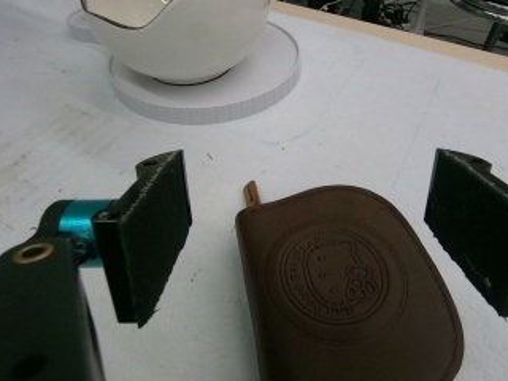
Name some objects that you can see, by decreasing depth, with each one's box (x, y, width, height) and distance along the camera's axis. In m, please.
1. white round tray: [110, 24, 190, 101], 0.287 m
2. white ceramic bowl: [83, 0, 187, 84], 0.221 m
3. brown leather wallet: [237, 186, 227, 195], 0.145 m

